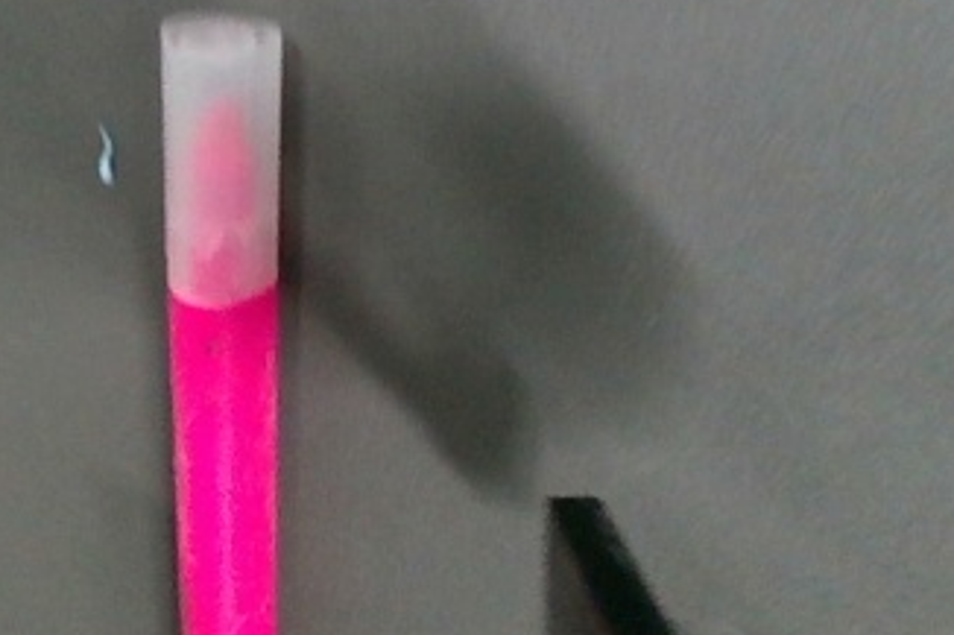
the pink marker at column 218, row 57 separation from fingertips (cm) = 8
